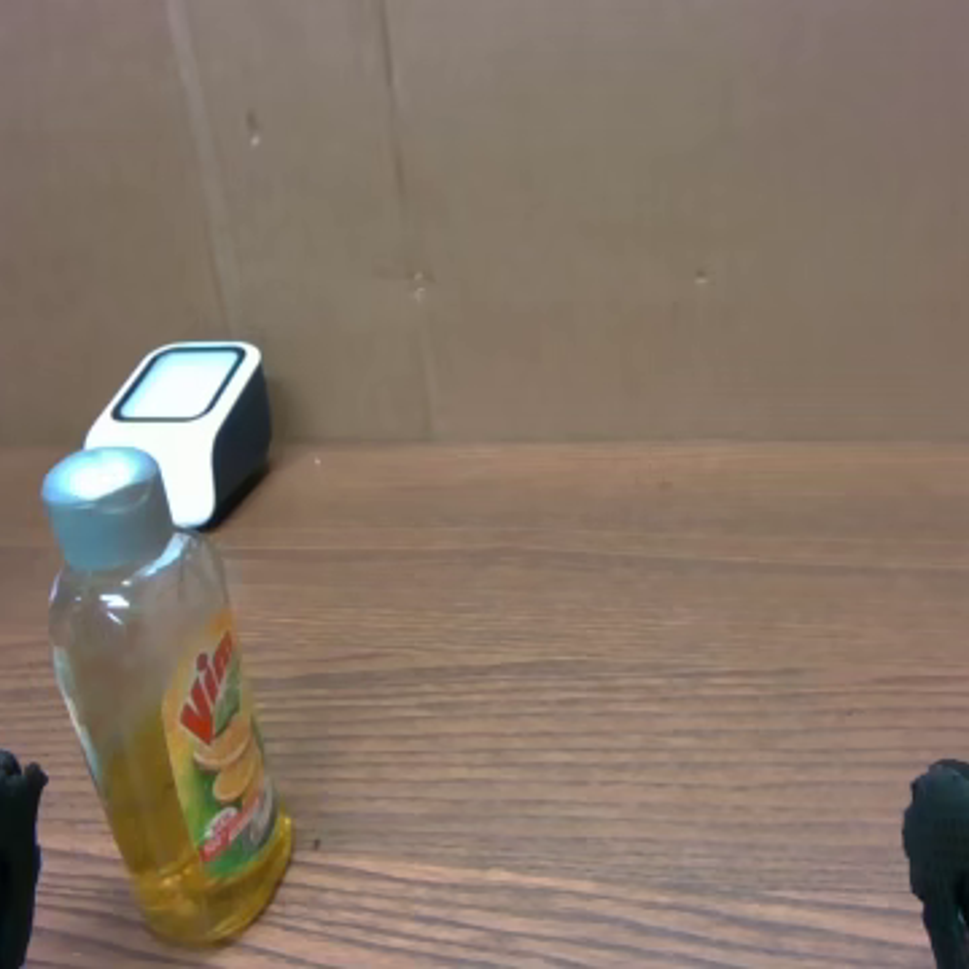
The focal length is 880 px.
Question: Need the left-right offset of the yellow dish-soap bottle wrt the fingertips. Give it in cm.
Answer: Left: 10.0 cm

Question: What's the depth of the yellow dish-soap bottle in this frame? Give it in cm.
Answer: Around 24.7 cm

